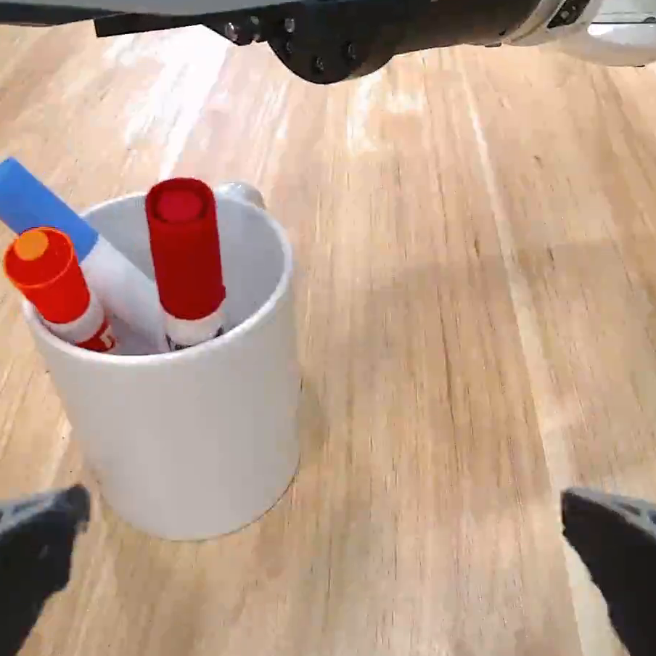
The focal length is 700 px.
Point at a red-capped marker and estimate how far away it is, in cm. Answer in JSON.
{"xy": [182, 249], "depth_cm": 16.8}
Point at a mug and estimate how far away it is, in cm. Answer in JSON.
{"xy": [182, 395], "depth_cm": 19.7}
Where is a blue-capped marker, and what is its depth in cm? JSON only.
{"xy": [41, 211], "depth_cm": 18.5}
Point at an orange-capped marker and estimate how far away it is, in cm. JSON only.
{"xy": [46, 276], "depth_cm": 17.1}
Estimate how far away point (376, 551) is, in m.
0.247
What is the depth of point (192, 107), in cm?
49.1
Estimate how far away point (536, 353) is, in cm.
31.8
